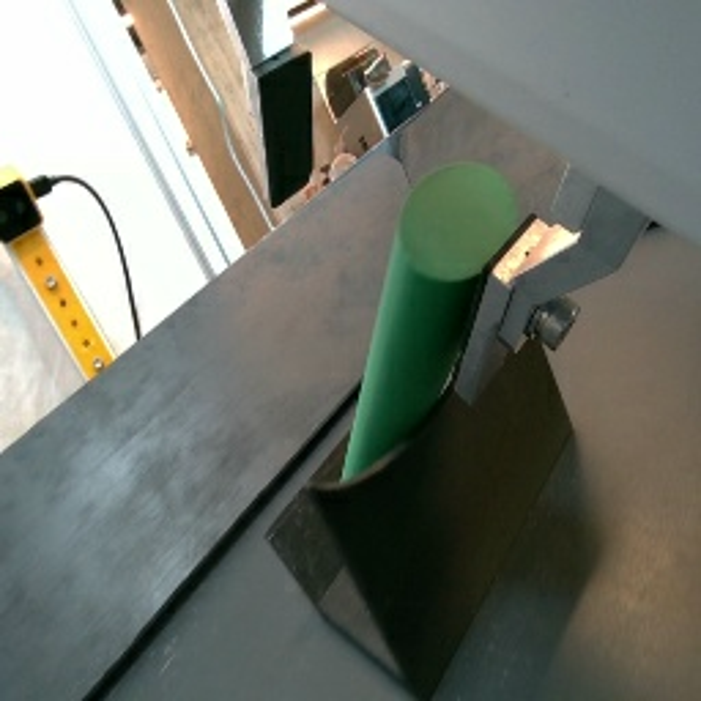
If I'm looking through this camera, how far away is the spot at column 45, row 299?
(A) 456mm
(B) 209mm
(A) 456mm
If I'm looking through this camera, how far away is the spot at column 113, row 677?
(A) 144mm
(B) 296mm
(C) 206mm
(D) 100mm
(B) 296mm
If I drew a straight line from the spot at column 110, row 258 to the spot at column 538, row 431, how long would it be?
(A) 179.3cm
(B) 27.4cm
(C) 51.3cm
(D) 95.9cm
(C) 51.3cm
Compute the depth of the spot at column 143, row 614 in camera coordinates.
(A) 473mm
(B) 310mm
(B) 310mm
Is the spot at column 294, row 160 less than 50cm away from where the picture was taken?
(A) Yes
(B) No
(A) Yes
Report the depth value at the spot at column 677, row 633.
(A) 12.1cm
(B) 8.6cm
(A) 12.1cm
